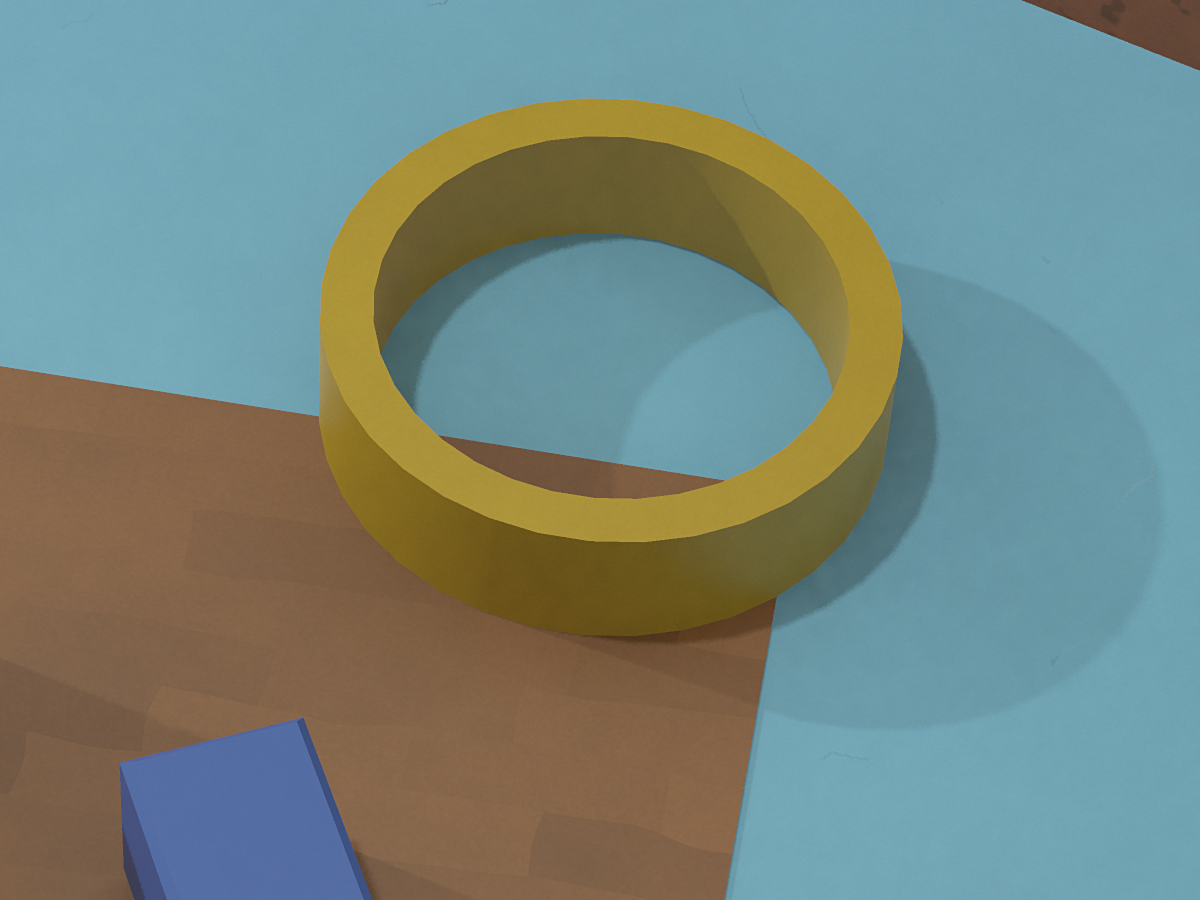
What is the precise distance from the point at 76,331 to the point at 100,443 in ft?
0.081

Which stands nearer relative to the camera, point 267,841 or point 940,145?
point 267,841

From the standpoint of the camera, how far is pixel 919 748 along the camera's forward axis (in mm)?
762

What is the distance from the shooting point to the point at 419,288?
812 millimetres

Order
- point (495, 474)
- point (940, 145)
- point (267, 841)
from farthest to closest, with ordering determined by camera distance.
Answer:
point (940, 145), point (495, 474), point (267, 841)

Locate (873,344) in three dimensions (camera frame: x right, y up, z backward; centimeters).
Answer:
(4.3, 1.7, -78.1)

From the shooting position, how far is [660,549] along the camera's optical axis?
755mm

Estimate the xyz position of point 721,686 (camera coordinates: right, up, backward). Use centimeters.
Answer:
(1.9, -3.7, -76.6)

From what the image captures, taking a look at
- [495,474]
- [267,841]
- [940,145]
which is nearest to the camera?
[267,841]

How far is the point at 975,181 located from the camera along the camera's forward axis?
837 millimetres

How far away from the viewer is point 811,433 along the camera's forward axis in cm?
76.8

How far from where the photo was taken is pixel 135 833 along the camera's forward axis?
28.22 inches

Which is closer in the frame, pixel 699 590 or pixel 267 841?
pixel 267 841

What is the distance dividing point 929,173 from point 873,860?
0.468ft

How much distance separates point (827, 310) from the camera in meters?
0.800

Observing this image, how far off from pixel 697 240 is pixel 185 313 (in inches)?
3.40

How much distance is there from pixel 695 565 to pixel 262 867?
0.094m

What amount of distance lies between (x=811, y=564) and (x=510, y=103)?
112 millimetres

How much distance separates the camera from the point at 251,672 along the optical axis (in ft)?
2.504

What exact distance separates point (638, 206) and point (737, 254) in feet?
0.060

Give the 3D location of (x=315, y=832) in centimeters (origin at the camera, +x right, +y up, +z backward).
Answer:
(-4.1, -5.5, -70.8)

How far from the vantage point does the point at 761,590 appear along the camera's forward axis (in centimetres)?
77.4
